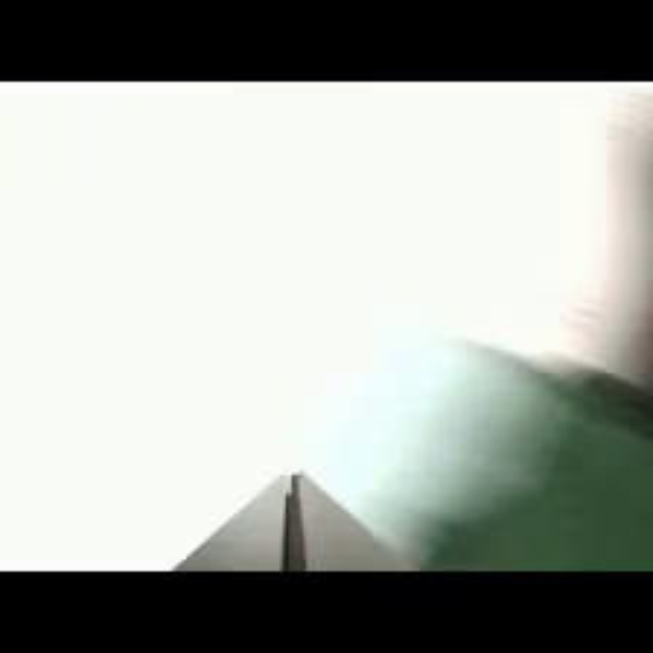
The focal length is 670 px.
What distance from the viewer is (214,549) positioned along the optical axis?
0.461 ft

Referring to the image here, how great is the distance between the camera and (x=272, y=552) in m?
0.143

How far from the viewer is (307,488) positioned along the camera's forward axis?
18.2cm

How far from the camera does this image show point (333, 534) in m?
0.149

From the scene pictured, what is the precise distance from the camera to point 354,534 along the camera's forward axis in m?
0.149
